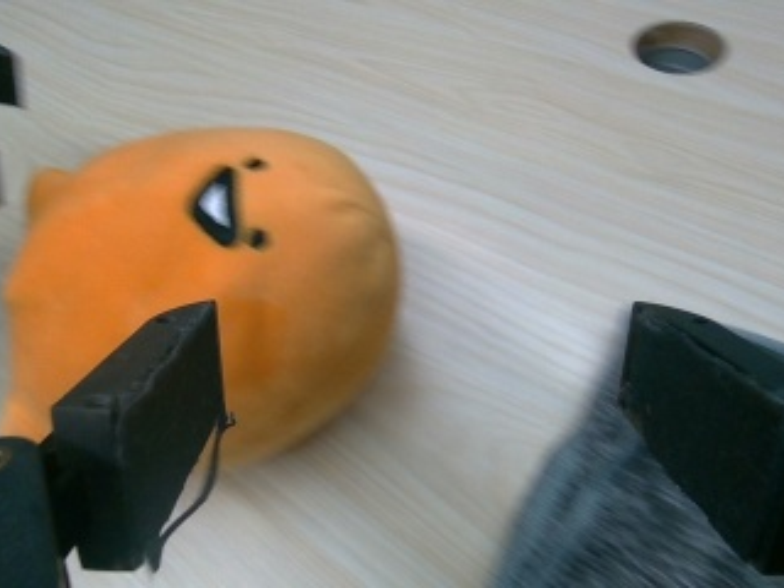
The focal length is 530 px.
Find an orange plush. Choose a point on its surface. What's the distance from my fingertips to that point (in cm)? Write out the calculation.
Where the fingertips would meet: at (416, 324), depth ≈ 11.2 cm
Orange plush: at (231, 216), depth ≈ 15.3 cm
Ahead = object depth - fingertip depth = 15.3 - 11.2 = 4.1 cm
Right of the fingertips ≈ -5.0 cm
Down from the fingertips ≈ -2.9 cm
Distance = sqrt(ahead^2 + right^2 + down^2) = sqrt(4.1^2 + (-5.0)^2 + (-2.9)^2) = 7.1 cm
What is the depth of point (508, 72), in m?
0.320
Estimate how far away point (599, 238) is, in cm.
24.9
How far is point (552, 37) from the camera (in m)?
0.330
